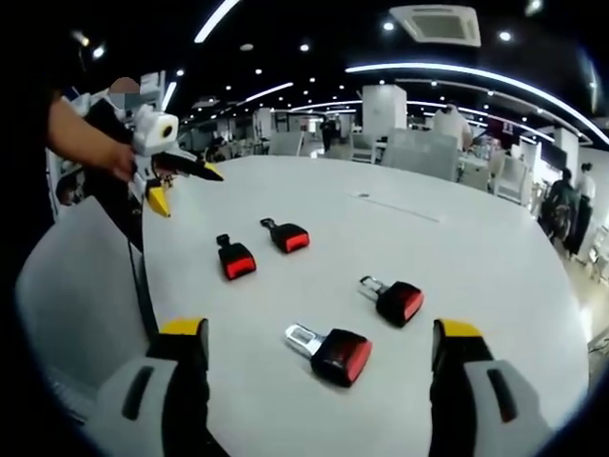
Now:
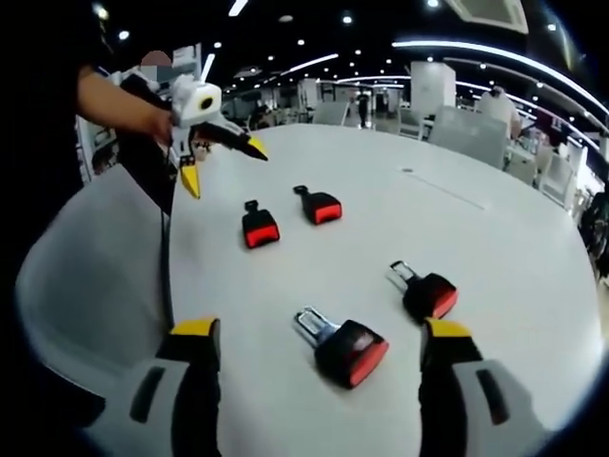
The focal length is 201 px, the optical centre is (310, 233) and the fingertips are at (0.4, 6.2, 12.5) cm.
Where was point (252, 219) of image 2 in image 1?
[227, 252]
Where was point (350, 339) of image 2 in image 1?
[340, 343]
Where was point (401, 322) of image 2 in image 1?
[377, 324]
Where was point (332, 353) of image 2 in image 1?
[327, 359]
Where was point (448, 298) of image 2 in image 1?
[415, 299]
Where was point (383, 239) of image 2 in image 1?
[349, 260]
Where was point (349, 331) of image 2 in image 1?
[337, 337]
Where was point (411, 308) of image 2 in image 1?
[384, 313]
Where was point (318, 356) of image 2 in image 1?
[313, 363]
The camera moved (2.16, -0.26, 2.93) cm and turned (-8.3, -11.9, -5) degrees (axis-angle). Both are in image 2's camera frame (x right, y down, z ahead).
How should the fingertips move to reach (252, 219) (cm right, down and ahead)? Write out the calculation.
Match in image 1: (227, 252)
Lens distortion: too large to triangulate
Depth ~ 29.3 cm
Right of the camera ~ -8.7 cm
Down from the camera ~ -2.1 cm
Offset = (right, down, depth) - fingertips = (-8.7, -2.1, 29.3) - (0.4, 6.2, 12.5) = (-9.1, -8.3, 16.8) cm
Between the fingers? no
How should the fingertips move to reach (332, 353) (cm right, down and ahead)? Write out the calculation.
Match in image 1: (327, 359)
Lens distortion: too large to triangulate
Depth ~ 13.4 cm
Right of the camera ~ 1.7 cm
Down from the camera ~ 9.2 cm
Offset = (right, down, depth) - fingertips = (1.7, 9.2, 13.4) - (0.4, 6.2, 12.5) = (1.3, 3.0, 0.9) cm
Between the fingers? no
